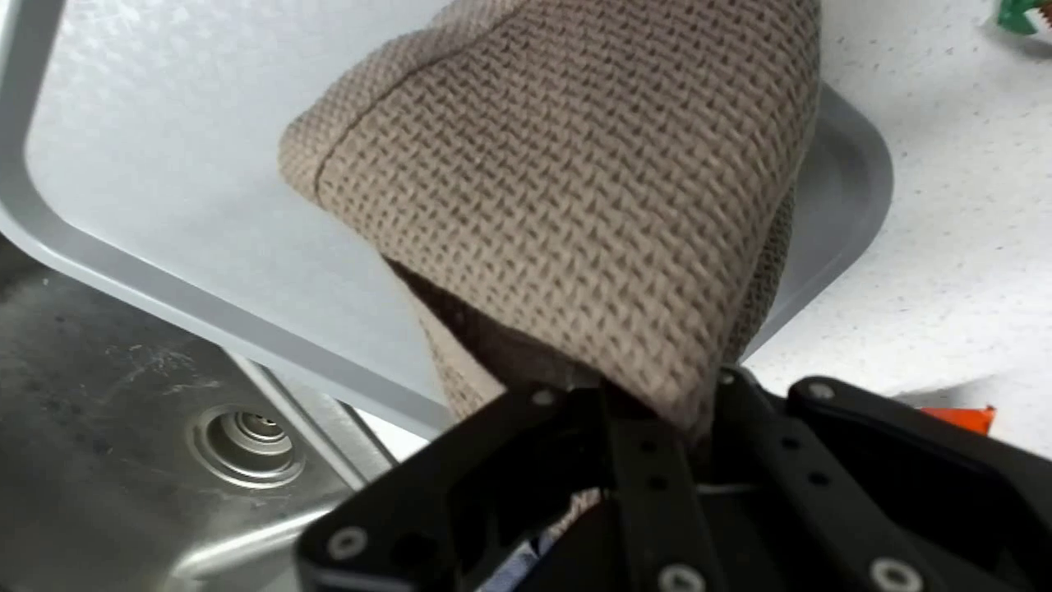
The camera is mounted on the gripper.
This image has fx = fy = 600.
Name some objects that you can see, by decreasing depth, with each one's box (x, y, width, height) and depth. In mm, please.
1. stainless steel sink: [0, 238, 391, 354], 613 mm
2. orange wrapper: [920, 406, 76, 29], 359 mm
3. gray plastic tray: [0, 0, 891, 437], 307 mm

